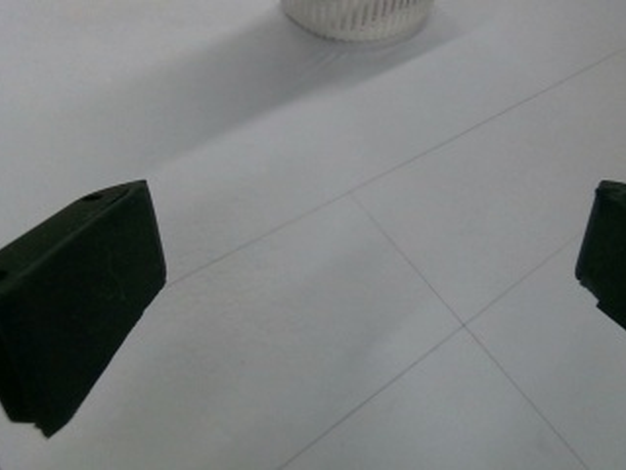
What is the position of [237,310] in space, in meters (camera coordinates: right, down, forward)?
(-0.034, 0.034, 0.197)

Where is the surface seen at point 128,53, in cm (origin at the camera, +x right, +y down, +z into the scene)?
(-12.1, -11.9, 28.7)

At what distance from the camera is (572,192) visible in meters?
0.246

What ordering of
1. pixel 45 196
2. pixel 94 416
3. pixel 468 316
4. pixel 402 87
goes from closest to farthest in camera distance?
pixel 94 416, pixel 468 316, pixel 45 196, pixel 402 87

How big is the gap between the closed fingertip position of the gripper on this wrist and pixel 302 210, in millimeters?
123

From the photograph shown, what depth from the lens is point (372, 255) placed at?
21.6 centimetres

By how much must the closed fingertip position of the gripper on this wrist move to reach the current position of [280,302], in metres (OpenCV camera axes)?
(-0.027, 0.036, 0.093)

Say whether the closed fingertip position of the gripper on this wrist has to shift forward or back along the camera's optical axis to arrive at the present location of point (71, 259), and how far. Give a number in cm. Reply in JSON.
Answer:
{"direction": "back", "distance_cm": 4.1}

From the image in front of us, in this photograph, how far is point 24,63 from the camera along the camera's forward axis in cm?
27.5

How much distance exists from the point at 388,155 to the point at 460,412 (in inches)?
5.75

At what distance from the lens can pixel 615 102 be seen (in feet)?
0.961

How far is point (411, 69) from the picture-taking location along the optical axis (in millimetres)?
297

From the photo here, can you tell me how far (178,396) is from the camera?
0.576 ft

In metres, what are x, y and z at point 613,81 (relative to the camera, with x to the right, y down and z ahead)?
(0.228, -0.117, 0.306)

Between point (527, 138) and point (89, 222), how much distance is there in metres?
0.272

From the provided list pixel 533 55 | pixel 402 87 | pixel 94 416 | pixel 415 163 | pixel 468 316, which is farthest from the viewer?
pixel 533 55

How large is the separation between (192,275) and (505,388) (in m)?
0.153

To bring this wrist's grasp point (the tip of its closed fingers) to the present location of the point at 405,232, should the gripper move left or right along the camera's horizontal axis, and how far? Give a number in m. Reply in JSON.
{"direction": "right", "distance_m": 0.038}

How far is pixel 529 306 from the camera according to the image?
0.205 metres

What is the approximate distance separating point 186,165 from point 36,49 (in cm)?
14.0

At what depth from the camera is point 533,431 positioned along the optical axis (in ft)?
0.572

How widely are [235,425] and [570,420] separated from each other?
0.144m

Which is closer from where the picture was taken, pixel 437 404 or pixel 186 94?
pixel 437 404

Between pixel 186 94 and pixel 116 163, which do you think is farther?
pixel 186 94

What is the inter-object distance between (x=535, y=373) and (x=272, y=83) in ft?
0.746

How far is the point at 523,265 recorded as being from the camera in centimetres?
21.7
